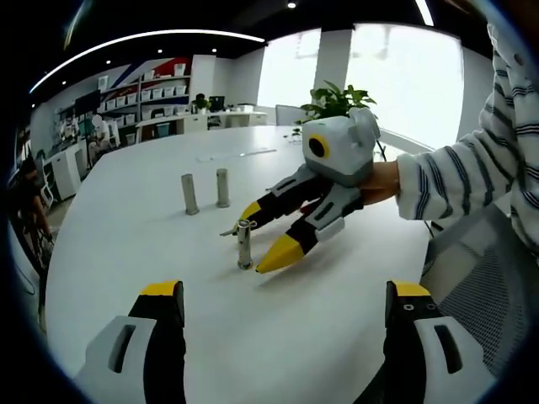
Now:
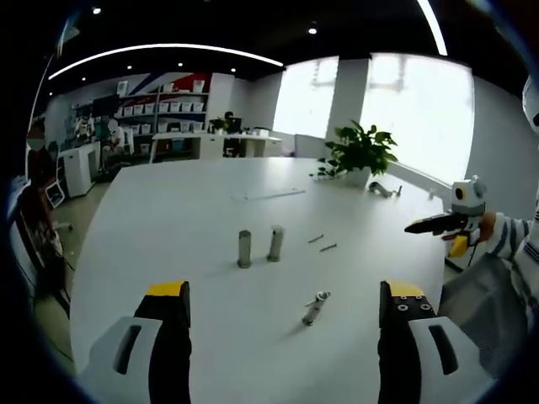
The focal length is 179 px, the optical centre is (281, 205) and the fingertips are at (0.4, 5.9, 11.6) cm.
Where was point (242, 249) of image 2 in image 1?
[186, 194]
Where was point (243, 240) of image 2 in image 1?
[186, 183]
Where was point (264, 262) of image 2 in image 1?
[212, 208]
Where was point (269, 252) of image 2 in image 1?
[218, 198]
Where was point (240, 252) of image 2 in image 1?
[185, 198]
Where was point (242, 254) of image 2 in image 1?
[188, 200]
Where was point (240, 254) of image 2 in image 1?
[186, 200]
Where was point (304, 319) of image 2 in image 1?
[239, 262]
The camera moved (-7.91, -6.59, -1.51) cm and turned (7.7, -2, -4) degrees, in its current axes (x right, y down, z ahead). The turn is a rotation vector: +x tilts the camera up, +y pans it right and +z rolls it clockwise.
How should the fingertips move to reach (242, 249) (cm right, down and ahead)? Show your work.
Match in image 1: (186, 194)
Lens distortion: too large to triangulate
Depth by eye ≈ 27.5 cm
Right of the camera ≈ -6.2 cm
Down from the camera ≈ 7.0 cm
Offset = (right, down, depth) − fingertips = (-6.2, 7.0, 27.5) − (0.4, 5.9, 11.6) = (-6.6, 1.1, 15.9) cm
Is that point where the fingertips would close? no
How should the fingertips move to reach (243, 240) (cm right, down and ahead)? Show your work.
Match in image 1: (186, 183)
Lens distortion: too large to triangulate
Depth by eye ≈ 26.8 cm
Right of the camera = (x − centre x) × depth ÷ focal length = (243 − 281) × 26.8 ÷ 179 = -5.7 cm
Down from the camera = (y − centre y) × depth ÷ focal length = (240 − 205) × 26.8 ÷ 179 = 5.2 cm
Offset = (right, down, depth) − fingertips = (-5.7, 5.2, 26.8) − (0.4, 5.9, 11.6) = (-6.1, -0.7, 15.2) cm
Is that point where the fingertips would close? no
